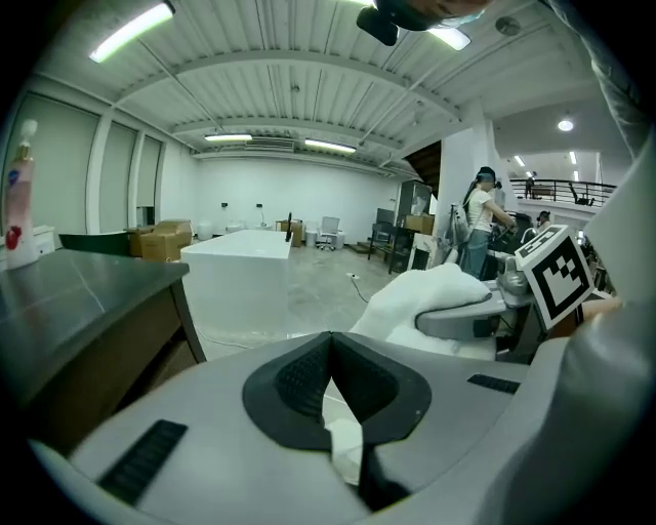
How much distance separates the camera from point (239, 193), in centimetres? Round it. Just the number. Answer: 404
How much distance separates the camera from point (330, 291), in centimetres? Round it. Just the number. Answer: 177
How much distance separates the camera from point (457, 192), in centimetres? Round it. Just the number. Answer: 207
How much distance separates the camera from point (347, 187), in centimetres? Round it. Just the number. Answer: 455
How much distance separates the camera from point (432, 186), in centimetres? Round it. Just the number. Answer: 327
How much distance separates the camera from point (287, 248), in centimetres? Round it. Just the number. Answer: 115
